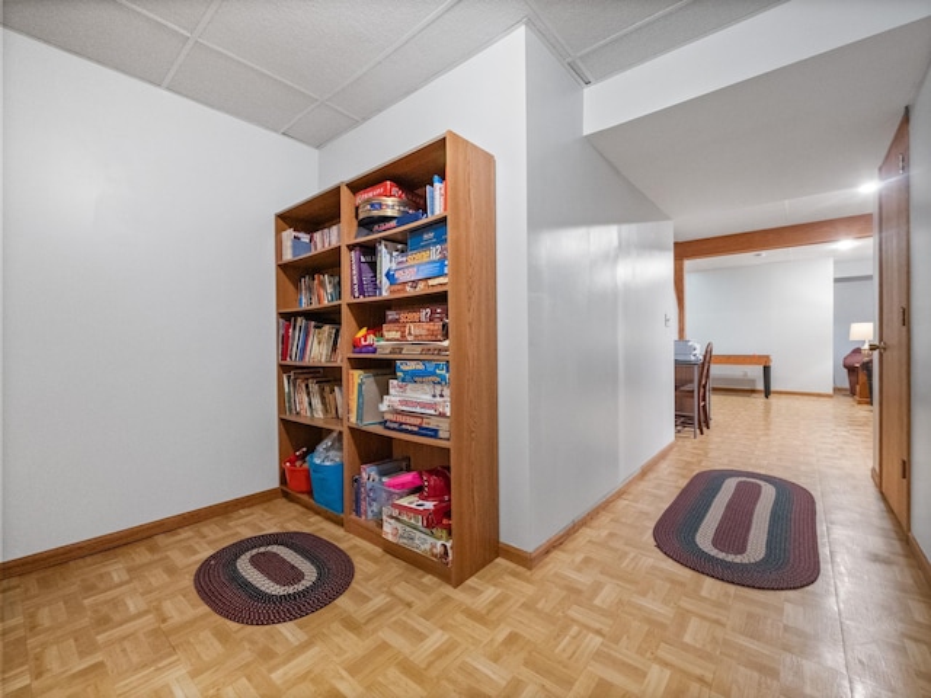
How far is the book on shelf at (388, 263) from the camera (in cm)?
208.2
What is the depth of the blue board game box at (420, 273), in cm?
191.1
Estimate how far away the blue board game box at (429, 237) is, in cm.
193.0
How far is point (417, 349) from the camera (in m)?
1.92
